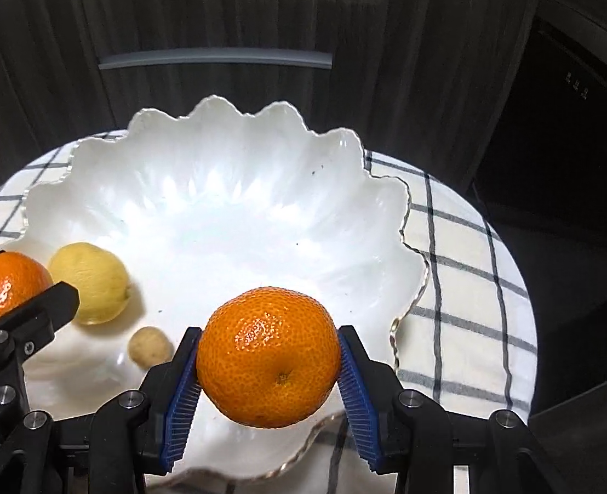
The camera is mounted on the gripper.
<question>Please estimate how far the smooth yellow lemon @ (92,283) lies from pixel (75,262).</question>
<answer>approx. 1.8 centimeters</answer>
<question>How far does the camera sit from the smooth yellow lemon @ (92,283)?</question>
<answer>approx. 17.9 centimeters</answer>
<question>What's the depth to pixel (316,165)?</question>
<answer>approx. 27.0 centimeters</answer>
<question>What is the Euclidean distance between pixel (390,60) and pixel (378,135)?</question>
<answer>approx. 20.0 centimeters</answer>
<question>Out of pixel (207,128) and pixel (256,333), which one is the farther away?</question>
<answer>pixel (207,128)</answer>
